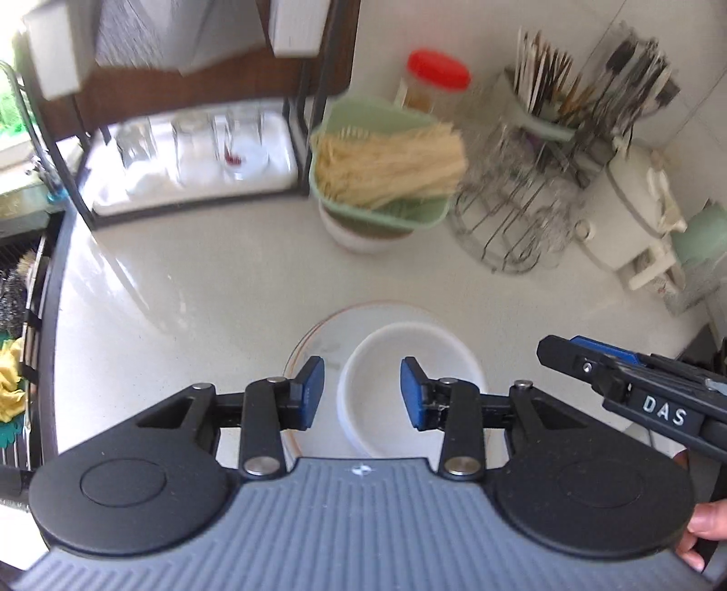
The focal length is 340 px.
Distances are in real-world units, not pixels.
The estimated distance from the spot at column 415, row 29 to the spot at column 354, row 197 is 30 cm.
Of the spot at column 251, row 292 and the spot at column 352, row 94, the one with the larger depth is the spot at column 352, row 94.
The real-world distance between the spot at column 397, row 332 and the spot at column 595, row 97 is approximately 65 cm.
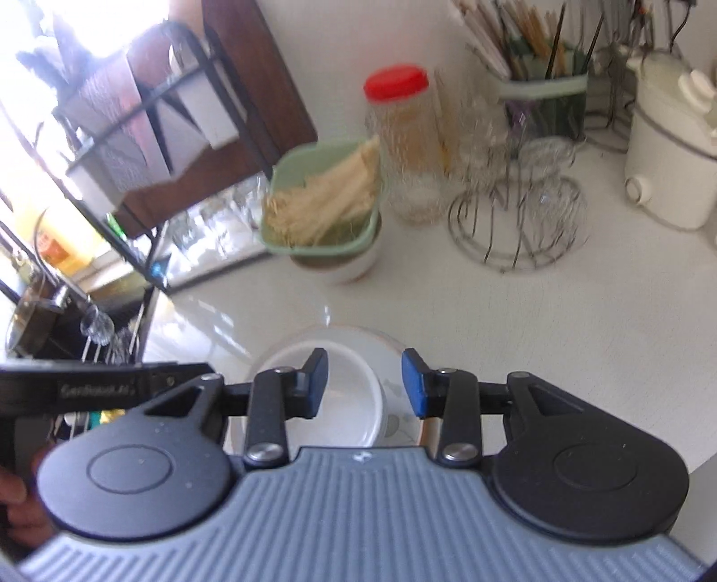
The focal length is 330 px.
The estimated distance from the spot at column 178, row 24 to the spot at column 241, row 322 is 39 cm.
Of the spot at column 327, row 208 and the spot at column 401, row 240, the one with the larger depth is the spot at column 401, row 240.
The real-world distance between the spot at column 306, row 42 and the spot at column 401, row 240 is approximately 32 cm.
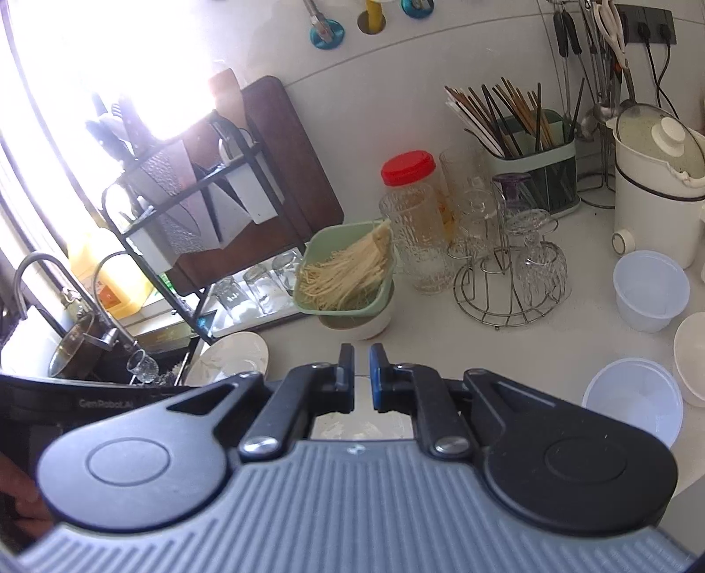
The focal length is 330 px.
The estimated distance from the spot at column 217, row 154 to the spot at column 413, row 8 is 39 cm.
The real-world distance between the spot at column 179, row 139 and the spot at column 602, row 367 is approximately 62 cm.
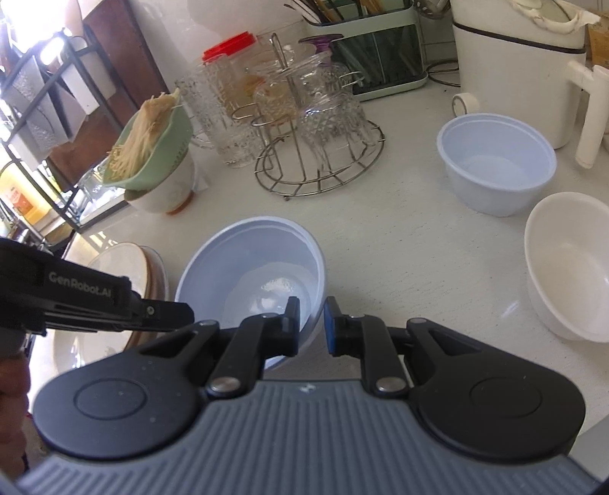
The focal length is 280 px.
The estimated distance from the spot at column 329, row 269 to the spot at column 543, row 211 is 18 cm.
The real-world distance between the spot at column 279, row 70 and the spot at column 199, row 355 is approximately 31 cm.
